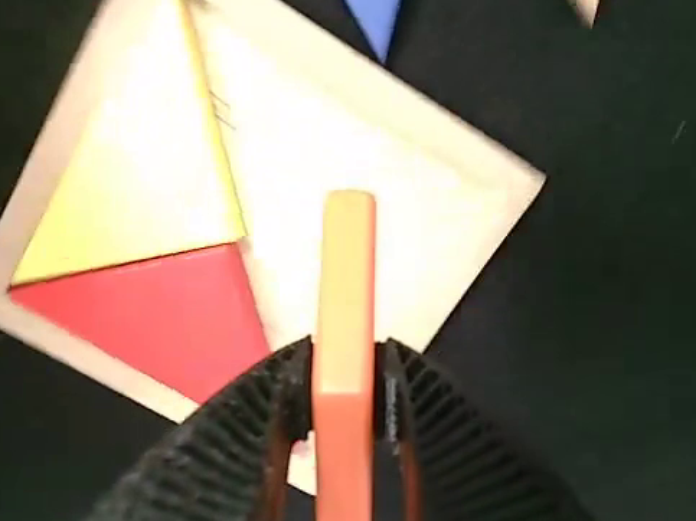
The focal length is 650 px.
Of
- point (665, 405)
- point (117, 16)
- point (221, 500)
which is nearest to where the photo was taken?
point (221, 500)

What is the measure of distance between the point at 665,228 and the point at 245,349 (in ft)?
0.407

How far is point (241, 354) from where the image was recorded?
7.64 inches

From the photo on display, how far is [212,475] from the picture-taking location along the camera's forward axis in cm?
9.2

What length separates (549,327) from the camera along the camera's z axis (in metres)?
0.189

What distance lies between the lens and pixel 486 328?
0.626ft

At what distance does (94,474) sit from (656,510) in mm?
181

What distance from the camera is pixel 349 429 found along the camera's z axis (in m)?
0.113

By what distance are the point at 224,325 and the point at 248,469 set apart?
102mm

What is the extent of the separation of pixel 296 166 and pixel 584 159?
0.079 m

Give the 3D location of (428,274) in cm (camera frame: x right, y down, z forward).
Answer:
(2.3, 0.4, 18.6)

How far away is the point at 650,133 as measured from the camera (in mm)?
172

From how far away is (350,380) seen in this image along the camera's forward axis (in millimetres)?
111

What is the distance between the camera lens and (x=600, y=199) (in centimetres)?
17.8

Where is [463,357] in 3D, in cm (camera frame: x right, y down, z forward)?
(3.5, 2.9, 19.4)

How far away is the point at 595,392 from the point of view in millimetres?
194

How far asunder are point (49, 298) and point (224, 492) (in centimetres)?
12.7

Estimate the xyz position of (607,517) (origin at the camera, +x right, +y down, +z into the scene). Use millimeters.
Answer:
(84, 83, 207)

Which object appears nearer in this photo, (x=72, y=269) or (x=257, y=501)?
(x=257, y=501)

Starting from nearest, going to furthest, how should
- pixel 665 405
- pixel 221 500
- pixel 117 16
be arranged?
pixel 221 500
pixel 117 16
pixel 665 405

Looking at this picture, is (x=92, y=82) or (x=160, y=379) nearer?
(x=92, y=82)

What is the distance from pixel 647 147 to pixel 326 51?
8.9cm
